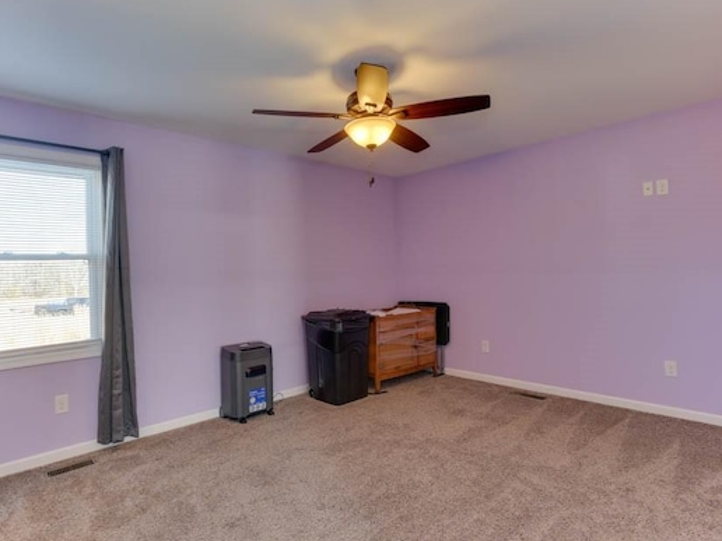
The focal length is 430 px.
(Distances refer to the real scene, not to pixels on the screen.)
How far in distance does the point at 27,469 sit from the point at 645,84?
4.63 metres

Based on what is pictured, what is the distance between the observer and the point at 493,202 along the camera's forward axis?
4.39 meters

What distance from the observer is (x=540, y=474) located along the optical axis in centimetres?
247

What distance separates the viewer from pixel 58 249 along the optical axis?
9.24 ft

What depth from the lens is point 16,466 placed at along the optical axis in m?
2.58

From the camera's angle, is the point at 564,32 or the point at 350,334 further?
the point at 350,334

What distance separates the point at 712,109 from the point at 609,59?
4.39ft

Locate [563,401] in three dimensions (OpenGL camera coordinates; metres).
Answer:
(1.76, -1.15, -3.75)

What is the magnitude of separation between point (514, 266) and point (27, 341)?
158 inches

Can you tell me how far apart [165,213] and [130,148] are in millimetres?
520

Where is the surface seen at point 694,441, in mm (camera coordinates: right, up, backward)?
(2217, -1138, -2882)

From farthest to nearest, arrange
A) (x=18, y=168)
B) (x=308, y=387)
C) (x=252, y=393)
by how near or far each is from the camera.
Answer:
(x=308, y=387), (x=252, y=393), (x=18, y=168)

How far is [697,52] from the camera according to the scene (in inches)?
94.3

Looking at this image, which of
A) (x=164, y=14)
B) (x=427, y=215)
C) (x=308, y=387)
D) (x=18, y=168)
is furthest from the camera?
(x=427, y=215)

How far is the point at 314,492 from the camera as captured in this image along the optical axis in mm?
2304

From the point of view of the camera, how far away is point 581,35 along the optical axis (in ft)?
7.10

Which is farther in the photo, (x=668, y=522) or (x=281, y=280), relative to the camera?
(x=281, y=280)

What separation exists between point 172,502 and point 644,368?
11.6 feet

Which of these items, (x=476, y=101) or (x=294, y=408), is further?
(x=294, y=408)

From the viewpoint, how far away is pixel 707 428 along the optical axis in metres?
3.08

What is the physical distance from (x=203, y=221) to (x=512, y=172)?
9.65ft

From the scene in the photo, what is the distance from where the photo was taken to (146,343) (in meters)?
3.17

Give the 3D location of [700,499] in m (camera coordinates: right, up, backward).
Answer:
(1.71, -1.16, -2.19)
